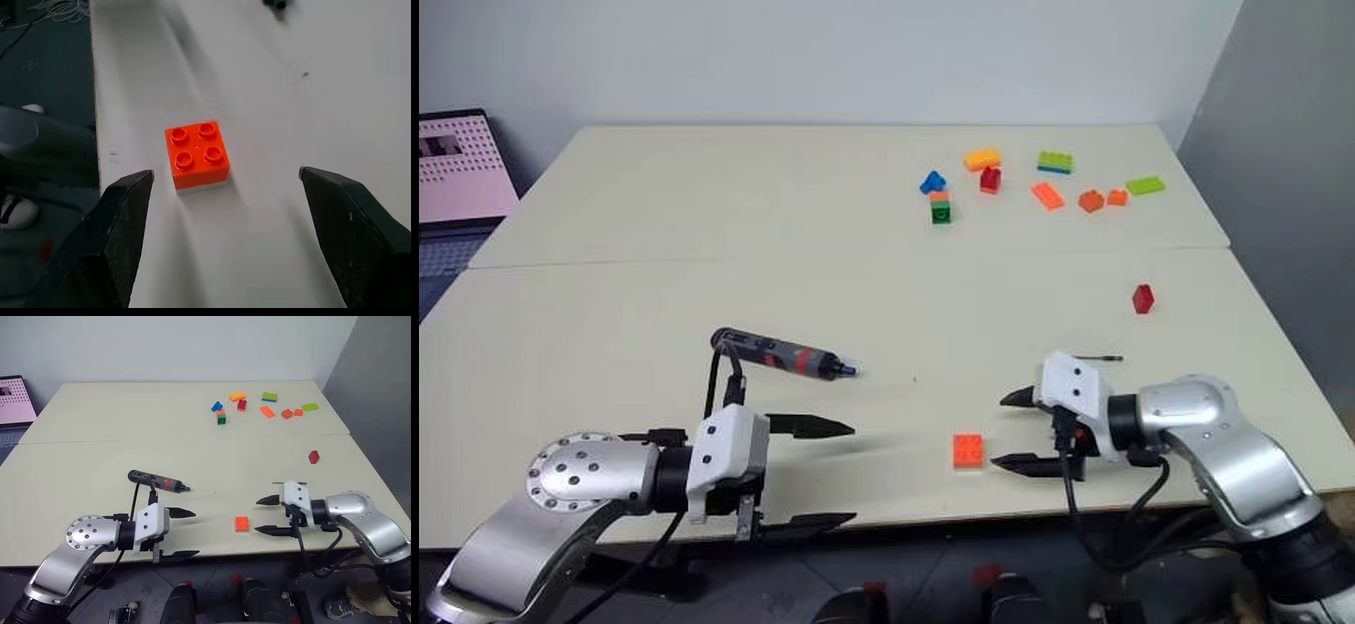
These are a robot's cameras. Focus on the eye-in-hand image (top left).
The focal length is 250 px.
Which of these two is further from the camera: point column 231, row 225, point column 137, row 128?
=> point column 137, row 128
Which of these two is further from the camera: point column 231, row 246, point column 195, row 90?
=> point column 195, row 90
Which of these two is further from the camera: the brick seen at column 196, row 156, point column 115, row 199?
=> the brick seen at column 196, row 156
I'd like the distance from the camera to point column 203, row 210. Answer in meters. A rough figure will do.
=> 0.15m
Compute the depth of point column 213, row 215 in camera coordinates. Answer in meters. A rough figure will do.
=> 0.15m
